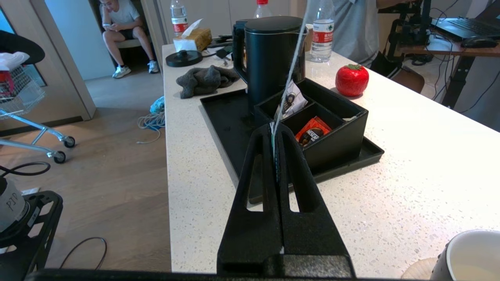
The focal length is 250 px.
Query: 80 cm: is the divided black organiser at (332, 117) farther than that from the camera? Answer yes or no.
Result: No
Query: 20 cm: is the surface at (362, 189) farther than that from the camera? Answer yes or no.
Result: Yes
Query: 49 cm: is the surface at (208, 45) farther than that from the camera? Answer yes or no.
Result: Yes
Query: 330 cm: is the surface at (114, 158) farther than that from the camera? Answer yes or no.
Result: No
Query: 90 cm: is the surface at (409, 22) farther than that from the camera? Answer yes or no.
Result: Yes
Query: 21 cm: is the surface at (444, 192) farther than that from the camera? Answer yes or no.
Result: Yes
